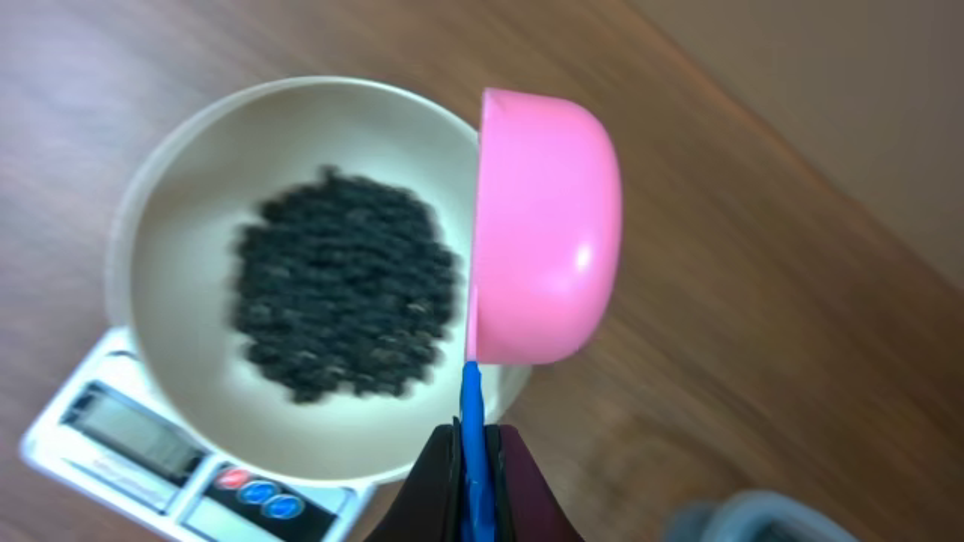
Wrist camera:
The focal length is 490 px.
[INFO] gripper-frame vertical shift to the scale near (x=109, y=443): 0.102 metres down
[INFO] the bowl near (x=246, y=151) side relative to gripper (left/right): left
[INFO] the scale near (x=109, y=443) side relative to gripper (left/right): left
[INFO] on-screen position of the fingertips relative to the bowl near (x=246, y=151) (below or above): below
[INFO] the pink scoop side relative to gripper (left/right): right
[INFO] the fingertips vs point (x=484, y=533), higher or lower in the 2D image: higher
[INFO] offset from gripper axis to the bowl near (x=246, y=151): 0.103 metres left, then 0.030 metres up
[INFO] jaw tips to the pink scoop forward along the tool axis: 0.024 metres
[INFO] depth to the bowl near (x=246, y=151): 0.216 metres
